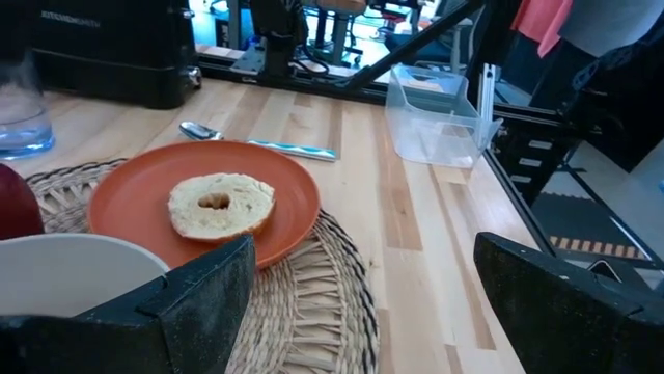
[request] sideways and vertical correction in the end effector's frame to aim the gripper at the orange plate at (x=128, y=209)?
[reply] Left 19.2 cm, down 6.0 cm
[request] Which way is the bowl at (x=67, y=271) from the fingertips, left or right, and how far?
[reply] Left 17.6 cm
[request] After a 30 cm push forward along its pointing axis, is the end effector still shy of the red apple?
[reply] No
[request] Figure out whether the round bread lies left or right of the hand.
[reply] Left
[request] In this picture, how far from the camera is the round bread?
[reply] About 31.1 cm
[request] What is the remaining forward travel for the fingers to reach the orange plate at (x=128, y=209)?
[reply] About 17.2 cm
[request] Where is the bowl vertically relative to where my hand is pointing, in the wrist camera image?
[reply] Down 6.3 cm
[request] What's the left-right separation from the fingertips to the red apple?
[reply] Left 22.6 cm
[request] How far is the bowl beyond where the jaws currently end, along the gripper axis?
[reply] About 8.0 cm
